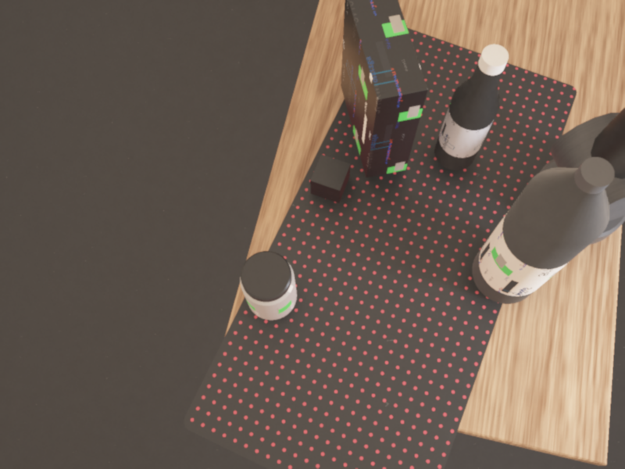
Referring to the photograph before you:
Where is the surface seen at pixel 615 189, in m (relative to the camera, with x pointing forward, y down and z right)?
(0.739, -0.053, 0.357)

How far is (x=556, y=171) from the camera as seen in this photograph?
0.628 meters

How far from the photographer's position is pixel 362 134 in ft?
2.856

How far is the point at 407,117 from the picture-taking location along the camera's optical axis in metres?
0.773

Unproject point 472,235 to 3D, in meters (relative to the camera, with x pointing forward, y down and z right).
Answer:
(0.879, 0.002, 0.224)

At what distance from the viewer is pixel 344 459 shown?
778 mm

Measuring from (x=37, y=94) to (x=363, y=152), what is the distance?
143.0cm

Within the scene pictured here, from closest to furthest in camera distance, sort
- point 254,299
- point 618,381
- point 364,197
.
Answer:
point 254,299
point 364,197
point 618,381

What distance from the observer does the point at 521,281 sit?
0.747 m

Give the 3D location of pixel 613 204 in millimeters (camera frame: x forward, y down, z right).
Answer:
(746, -36, 359)

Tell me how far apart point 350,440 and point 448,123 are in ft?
1.408

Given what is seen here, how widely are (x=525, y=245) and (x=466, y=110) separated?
0.202 m

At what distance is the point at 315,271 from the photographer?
864 mm

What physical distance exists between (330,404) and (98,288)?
1097 mm

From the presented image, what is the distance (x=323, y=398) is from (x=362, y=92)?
39.4 centimetres

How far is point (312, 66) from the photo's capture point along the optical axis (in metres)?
0.985

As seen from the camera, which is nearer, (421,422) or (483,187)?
(421,422)

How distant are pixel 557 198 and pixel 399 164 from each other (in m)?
0.317

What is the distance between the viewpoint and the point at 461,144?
2.774 ft

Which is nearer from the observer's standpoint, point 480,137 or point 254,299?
point 254,299

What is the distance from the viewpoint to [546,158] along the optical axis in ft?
3.018

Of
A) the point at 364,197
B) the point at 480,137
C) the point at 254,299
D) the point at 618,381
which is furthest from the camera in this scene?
the point at 618,381
